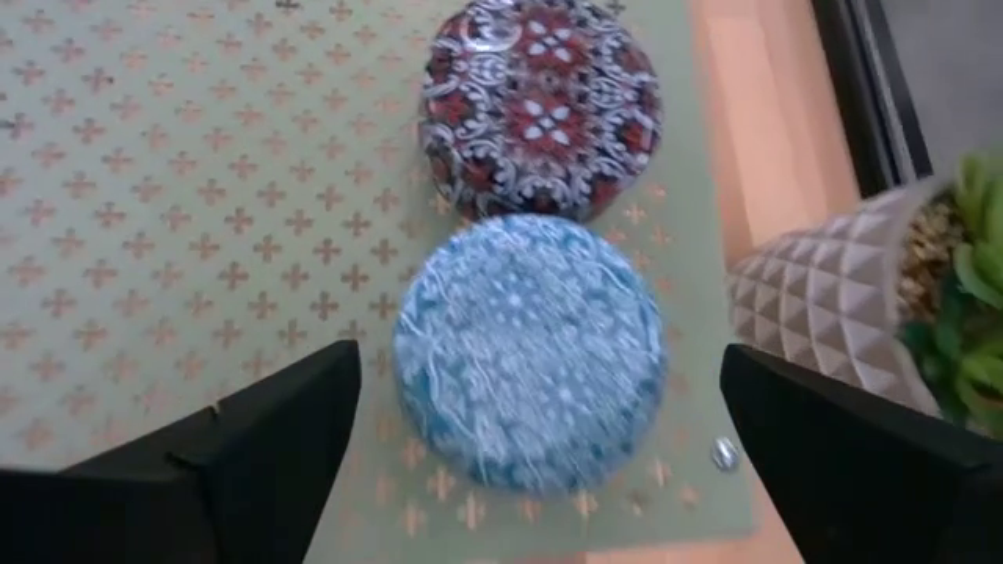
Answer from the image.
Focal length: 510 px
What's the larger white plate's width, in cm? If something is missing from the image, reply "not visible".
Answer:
not visible
Can you see the blue holder?
Answer:
Yes
